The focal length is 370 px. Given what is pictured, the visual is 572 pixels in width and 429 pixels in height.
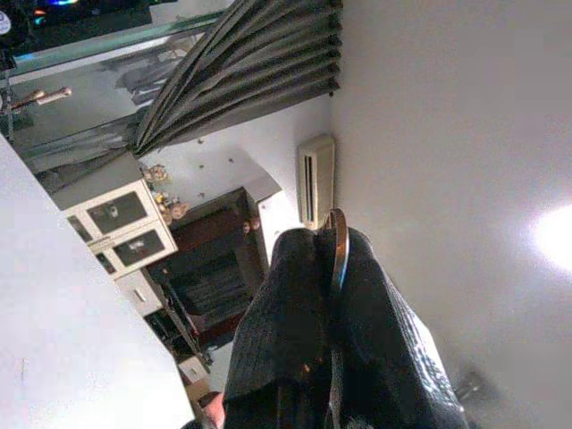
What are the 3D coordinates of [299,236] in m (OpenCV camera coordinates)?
(0.003, 0.005, 0.085)

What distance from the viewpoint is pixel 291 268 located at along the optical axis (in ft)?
0.227

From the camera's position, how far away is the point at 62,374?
0.408 metres

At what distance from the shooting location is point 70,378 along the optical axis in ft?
1.390

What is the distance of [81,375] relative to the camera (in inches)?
17.93

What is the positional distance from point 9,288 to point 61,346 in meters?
0.102

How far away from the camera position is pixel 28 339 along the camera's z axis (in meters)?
0.371

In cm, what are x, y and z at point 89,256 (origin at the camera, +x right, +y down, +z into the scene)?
(-40.3, 8.3, 73.3)

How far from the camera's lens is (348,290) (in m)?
0.069

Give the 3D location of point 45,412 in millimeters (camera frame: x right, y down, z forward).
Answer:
(-232, 188, 346)

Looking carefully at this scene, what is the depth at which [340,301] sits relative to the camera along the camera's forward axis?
0.070 metres

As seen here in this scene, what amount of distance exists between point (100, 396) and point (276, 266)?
21.03 inches

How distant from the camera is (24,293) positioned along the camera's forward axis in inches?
16.01

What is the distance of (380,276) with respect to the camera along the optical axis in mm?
71
